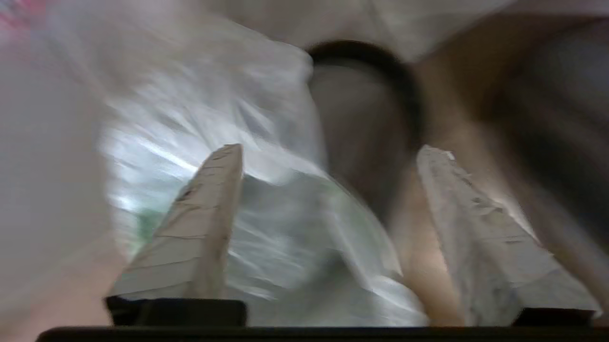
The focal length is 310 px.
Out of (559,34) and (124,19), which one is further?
(124,19)

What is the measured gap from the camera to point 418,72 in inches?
15.63

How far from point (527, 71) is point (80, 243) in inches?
26.83

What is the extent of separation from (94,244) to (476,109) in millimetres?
619

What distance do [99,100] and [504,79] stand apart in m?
0.701

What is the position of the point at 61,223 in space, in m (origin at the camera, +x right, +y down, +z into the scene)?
(-0.386, 0.082, 0.483)

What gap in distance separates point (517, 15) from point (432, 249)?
1.135ft

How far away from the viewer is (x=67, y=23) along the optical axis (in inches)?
21.55

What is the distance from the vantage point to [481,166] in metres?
0.425

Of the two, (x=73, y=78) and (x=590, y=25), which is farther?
(x=73, y=78)

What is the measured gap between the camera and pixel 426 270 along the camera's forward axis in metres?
0.521

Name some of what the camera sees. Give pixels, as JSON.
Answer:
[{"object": "bag", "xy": [191, 118]}, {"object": "bin", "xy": [362, 118]}]

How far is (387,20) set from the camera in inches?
15.13

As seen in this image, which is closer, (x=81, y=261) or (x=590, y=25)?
(x=590, y=25)

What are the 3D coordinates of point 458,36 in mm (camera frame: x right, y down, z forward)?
(184, -163, 365)

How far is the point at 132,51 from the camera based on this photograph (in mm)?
541

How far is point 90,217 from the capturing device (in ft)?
1.694

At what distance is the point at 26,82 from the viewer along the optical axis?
528 millimetres
